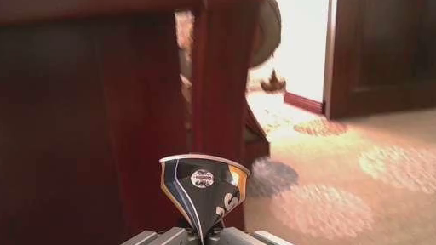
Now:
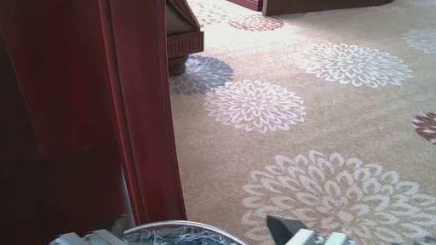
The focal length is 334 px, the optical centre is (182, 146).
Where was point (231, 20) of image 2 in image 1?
[295, 125]
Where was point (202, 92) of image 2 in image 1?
[269, 195]
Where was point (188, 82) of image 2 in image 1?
[256, 186]
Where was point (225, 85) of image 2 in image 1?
[291, 189]
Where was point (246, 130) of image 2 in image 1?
[313, 235]
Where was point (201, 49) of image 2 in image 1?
[268, 155]
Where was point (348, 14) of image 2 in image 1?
[415, 118]
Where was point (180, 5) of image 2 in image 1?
[249, 120]
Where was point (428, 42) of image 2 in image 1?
out of view
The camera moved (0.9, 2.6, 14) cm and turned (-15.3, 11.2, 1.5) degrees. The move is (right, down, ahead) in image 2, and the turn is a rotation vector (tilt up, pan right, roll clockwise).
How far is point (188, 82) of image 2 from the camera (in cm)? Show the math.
Same point in image 1: (256, 186)
Lens distortion: small
Without the rotation = (256, 186) rotated by (15.3, -11.2, -1.5) degrees = (189, 95)
Shift in y = 95 - 82 = 13 px
Pixels from centre = 95 - 146 = -51 px
Depth = (focal length * move down - pixels from centre * move ahead) / shift = (334 * 2.6 - (-51) * 14) / 13 = (868.4 - (-714)) / 13 = 1582.4 / 13 = 121.7 cm
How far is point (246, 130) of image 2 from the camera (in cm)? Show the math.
Same point in image 1: (313, 235)
Lens distortion: small
Without the rotation = (313, 235) rotated by (15.3, -11.2, -1.5) degrees = (240, 139)
Shift in y = 139 - 130 = 9 px, too small to triangulate
Depth by eye: about 94.3 cm
